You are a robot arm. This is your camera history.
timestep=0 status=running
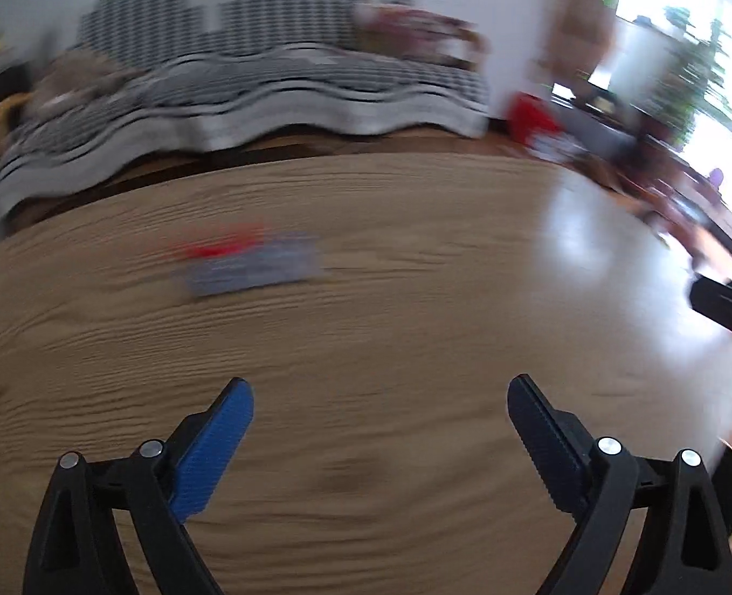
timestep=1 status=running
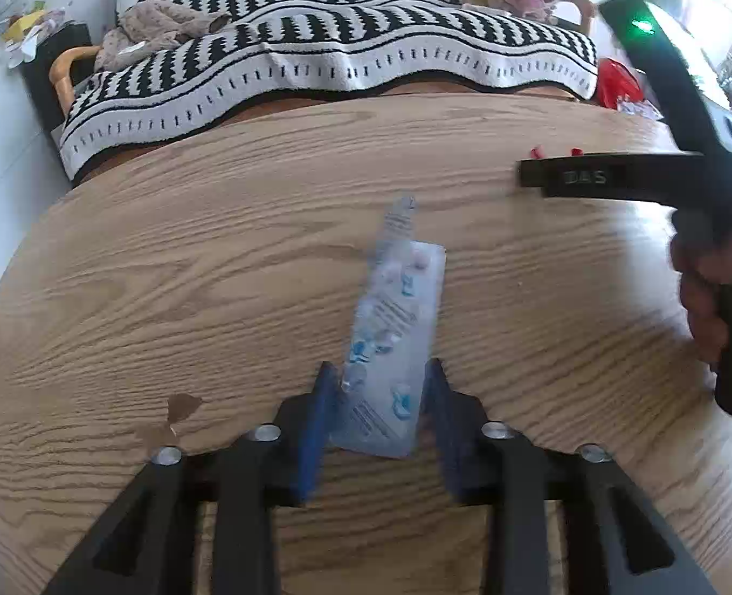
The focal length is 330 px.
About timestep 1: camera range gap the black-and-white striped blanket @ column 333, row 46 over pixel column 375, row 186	380 millimeters
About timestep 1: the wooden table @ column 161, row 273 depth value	175 millimeters
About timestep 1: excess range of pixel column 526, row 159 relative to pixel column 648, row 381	110 millimeters
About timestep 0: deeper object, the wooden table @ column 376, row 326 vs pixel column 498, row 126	pixel column 498, row 126
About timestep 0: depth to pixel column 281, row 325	235 millimeters
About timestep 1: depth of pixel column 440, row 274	143 millimeters
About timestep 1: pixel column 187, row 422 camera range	124 millimeters
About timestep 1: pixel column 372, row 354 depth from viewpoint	125 millimeters
